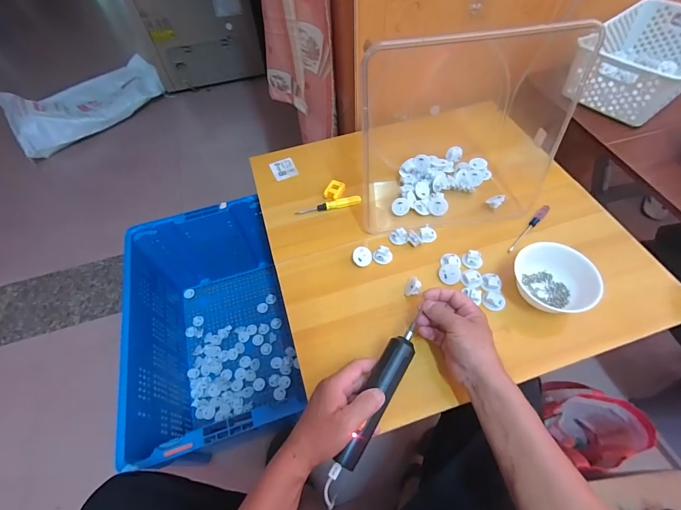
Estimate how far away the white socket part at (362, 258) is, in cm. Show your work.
Opposite edges: (362, 246), (362, 267)
Physical span parallel to the image plane: about 3.6 cm
Apparent span = 267 - 246 = 21 px
Focal length: about 340 px
Depth = focal length * physical span / apparent span = 340 * 3.6 / 21 = 58.3 cm
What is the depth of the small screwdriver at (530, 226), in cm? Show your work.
Opposite edges: (549, 206), (507, 251)
Physical span parallel to the image plane: about 10.7 cm
Apparent span = sqrt((549 - 507)^2 + (251 - 206)^2) = 62 px
Depth = focal length * physical span / apparent span = 340 * 10.7 / 62 = 58.7 cm
